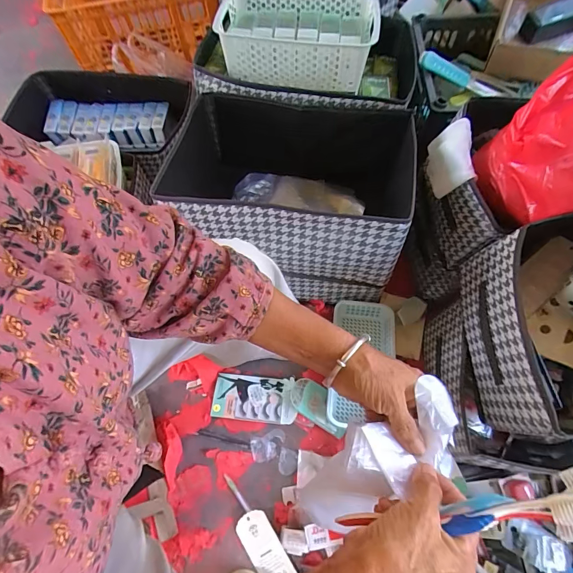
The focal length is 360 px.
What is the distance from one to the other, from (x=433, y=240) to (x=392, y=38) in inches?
19.01

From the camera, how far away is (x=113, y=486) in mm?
271

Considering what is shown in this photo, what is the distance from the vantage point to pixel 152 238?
0.298 metres

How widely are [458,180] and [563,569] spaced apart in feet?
2.115

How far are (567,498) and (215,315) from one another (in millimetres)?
284

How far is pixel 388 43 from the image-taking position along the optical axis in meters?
0.835

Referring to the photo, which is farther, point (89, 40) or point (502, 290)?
point (89, 40)

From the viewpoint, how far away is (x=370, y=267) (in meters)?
0.626

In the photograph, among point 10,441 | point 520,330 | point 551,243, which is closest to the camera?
point 10,441

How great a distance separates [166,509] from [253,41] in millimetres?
869

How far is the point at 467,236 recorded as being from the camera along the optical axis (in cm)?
64.4

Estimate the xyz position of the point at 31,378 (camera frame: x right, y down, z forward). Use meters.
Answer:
(-0.136, 0.049, 0.190)

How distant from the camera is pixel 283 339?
0.339m

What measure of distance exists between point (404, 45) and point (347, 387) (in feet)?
2.942

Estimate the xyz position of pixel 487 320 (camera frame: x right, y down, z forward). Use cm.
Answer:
(30.7, 5.2, 54.3)

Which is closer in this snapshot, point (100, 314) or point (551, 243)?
point (100, 314)

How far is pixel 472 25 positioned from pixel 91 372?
1.230 metres

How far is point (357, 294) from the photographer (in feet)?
2.575

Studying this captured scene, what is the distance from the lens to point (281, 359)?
81.2cm

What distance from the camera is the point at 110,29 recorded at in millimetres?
967

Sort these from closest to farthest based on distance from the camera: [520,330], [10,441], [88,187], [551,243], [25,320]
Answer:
[10,441] → [25,320] → [88,187] → [520,330] → [551,243]

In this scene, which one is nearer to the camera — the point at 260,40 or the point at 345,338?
the point at 345,338

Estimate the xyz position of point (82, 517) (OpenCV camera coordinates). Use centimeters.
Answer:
(-13.2, 15.0, 23.1)
